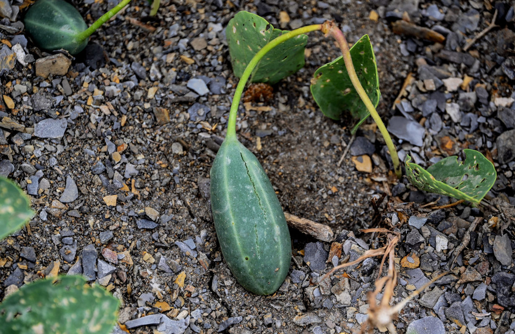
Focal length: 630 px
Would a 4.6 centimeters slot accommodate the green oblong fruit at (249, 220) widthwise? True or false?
True.
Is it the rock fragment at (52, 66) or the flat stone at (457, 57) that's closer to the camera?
The rock fragment.
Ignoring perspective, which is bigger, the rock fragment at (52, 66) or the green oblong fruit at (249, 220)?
The green oblong fruit.
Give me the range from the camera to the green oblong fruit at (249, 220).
18.6 centimeters.
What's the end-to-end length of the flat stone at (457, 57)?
1.4 centimeters.
